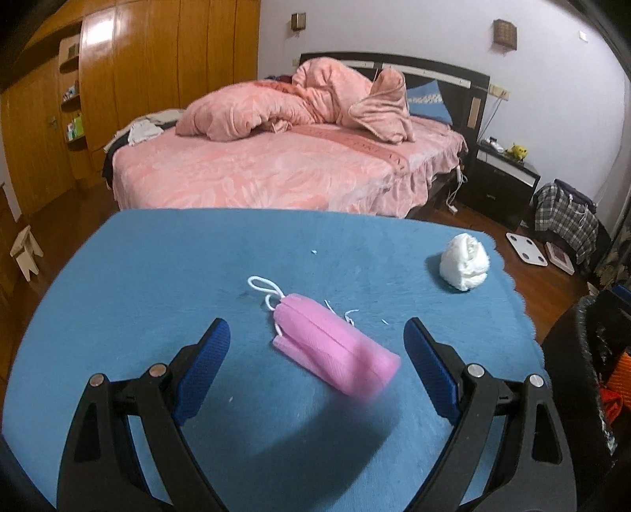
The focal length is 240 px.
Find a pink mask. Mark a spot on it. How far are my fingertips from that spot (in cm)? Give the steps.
Where the fingertips would meet: at (317, 321), depth: about 13.1 cm
Pink mask: at (335, 349), depth: about 14.3 cm
Forward = object depth - fingertip depth = 14.3 - 13.1 = 1.2 cm
Right of the fingertips: about 1.1 cm
Down from the fingertips: about 2.1 cm
Distance = sqrt(forward^2 + right^2 + down^2) = sqrt(1.2^2 + 1.1^2 + 2.1^2) = 2.7 cm
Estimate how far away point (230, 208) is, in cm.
29.8
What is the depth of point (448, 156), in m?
1.13
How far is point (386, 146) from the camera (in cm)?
78.7
